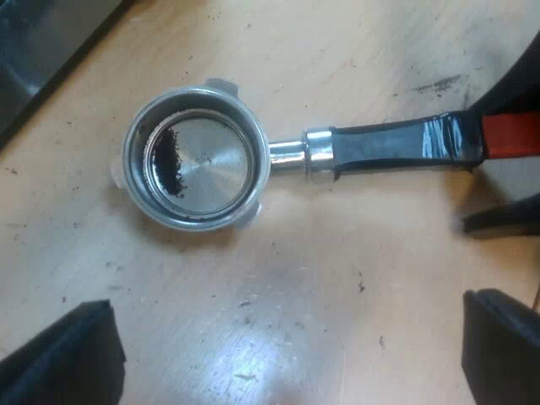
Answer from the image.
Check which of point (95, 156) and point (203, 29) is farther from the camera. Answer in a sentence. Answer: When point (95, 156) and point (203, 29) are compared by camera distance, the farther is point (203, 29).
From the camera, how far is the metal holder at pixel (198, 164) (cm)? Answer in a sentence. Answer: Along the camera's viewing axis, the metal holder at pixel (198, 164) is 24.1 cm out.
Depth estimate for point (316, 174), please. (Unit: cm) Tell me briefly. Answer: Point (316, 174) has a depth from the camera of 24.4 cm.
nearer the camera? point (510, 180) or the wooden table at pixel (278, 278)
Answer in a sentence. Answer: Looking at point (510, 180) and the wooden table at pixel (278, 278), the camera sits closer to the wooden table at pixel (278, 278).
